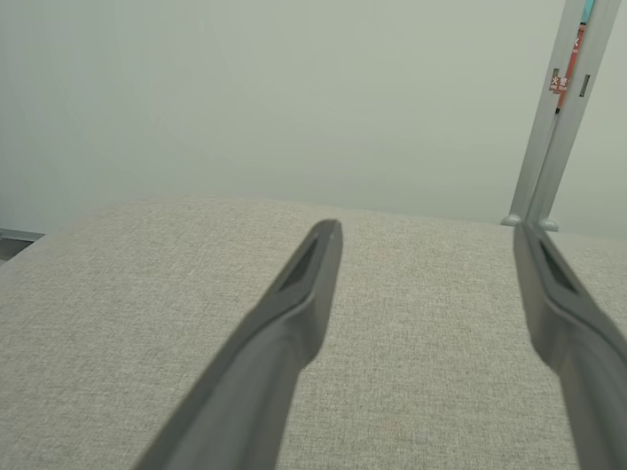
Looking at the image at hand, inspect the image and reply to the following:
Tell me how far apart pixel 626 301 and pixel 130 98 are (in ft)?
2.55

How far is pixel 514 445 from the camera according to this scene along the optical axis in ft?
0.72

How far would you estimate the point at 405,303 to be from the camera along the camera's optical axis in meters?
0.32

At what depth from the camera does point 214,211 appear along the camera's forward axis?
1.492ft

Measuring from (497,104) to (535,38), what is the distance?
4.38 inches

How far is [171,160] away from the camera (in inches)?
32.44

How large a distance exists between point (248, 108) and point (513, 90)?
1.421 feet

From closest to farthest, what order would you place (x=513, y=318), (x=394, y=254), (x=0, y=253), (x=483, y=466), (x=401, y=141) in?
1. (x=483, y=466)
2. (x=513, y=318)
3. (x=394, y=254)
4. (x=401, y=141)
5. (x=0, y=253)

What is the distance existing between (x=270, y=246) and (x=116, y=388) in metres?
0.16

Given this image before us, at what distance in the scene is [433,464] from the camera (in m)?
0.22

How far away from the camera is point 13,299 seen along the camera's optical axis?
1.149ft

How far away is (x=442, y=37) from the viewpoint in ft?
2.01

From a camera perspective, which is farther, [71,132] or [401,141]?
[71,132]

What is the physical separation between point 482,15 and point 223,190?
1.741 feet

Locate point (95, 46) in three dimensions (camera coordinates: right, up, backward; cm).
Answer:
(-33.9, 30.0, -74.9)

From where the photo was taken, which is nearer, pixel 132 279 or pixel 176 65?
pixel 132 279

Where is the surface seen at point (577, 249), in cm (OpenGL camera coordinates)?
(27.0, -1.6, -40.0)

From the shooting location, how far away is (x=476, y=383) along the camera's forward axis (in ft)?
0.83

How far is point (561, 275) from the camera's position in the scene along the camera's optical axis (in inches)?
3.22

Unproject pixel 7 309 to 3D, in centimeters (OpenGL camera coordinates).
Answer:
(-20.4, -5.0, -34.2)

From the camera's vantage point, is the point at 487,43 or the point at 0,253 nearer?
the point at 487,43

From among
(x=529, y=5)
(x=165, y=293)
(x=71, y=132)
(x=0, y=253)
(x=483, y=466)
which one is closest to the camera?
(x=483, y=466)

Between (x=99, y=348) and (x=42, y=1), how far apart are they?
2.206 feet
